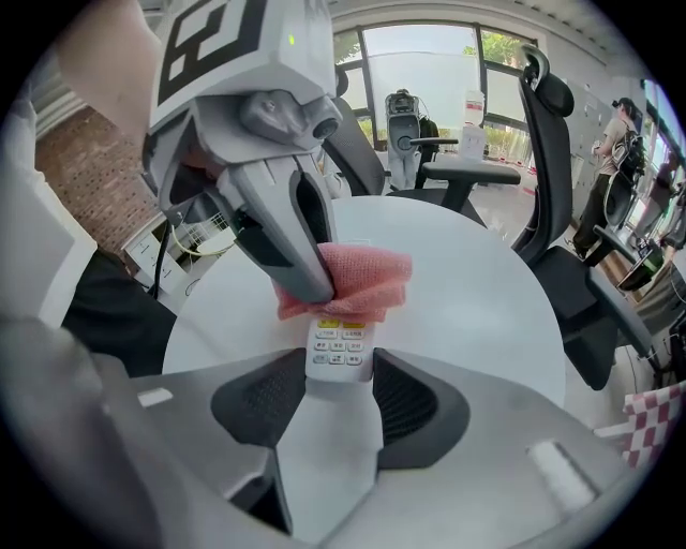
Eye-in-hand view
How do the spot at pixel x=423, y=340 and the spot at pixel x=204, y=183 compare, which is closer to the camera?

the spot at pixel x=204, y=183

Where along the depth axis is the remote control, counting from the camera?

10 cm

